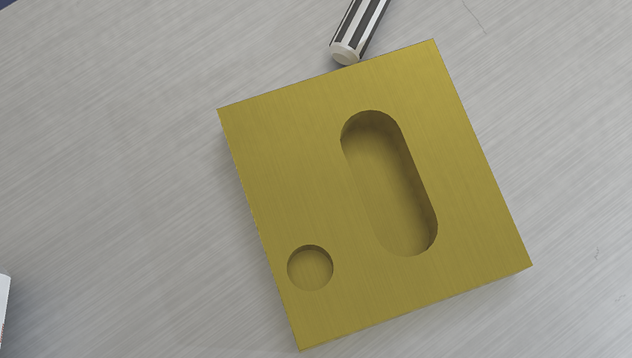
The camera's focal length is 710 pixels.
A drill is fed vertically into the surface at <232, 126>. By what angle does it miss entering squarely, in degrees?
0 degrees
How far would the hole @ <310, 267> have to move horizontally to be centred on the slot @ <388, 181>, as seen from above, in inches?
2.3 inches
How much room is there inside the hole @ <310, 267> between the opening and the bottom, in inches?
0.6 inches
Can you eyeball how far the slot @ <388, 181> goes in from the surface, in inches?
1.0 inches
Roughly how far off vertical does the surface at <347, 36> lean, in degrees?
83 degrees
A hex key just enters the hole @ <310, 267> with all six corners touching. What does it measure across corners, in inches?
0.9 inches
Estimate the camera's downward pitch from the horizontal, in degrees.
74 degrees
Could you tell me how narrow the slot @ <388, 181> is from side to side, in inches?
1.2 inches
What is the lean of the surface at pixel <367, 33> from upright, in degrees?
37 degrees
